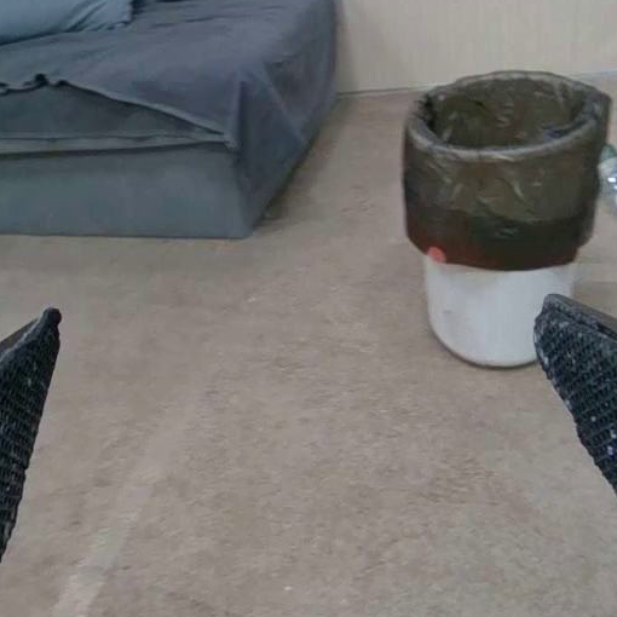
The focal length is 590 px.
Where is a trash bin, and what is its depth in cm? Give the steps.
Location: (525, 178)
Opposite edges: (404, 201), (591, 231)
Size in pixels = √((591 - 404)² + (231 - 201)²) = 189 px
Actual size ≈ 23.5 cm
Depth = focal length · actual size / size in pixels = 590 · 23.5 / 189 = 73.4 cm
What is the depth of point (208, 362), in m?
0.953
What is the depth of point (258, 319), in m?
1.017
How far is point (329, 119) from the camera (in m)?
1.664
